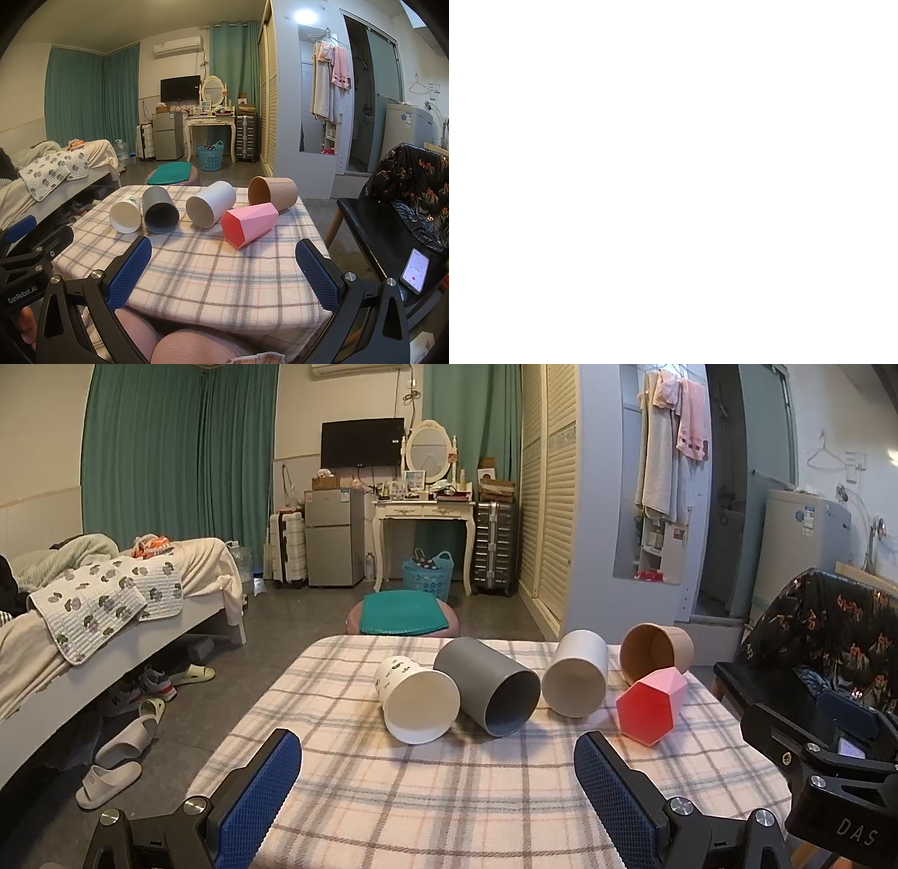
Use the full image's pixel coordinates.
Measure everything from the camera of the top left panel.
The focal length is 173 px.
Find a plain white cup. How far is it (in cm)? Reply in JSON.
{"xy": [210, 207], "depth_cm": 31.2}
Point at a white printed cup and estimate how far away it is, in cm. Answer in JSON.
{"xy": [125, 214], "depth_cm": 30.5}
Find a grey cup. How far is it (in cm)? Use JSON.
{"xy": [159, 209], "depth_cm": 35.1}
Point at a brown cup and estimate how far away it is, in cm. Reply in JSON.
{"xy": [272, 193], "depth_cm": 33.2}
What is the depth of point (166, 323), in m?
0.176
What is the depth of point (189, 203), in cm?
33.4
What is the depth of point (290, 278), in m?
0.218
